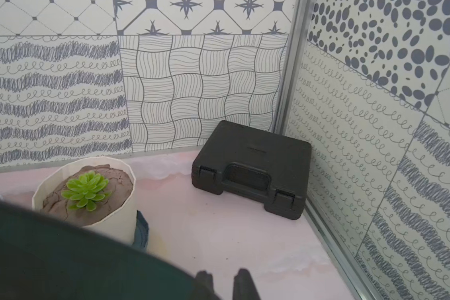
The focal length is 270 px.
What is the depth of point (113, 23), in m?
0.523
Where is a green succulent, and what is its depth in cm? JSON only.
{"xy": [86, 192], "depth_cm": 38.4}
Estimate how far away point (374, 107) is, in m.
0.446
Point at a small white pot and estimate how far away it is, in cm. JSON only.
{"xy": [118, 225], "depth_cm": 37.1}
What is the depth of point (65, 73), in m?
0.545
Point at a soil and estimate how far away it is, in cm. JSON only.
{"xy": [115, 185], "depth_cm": 42.1}
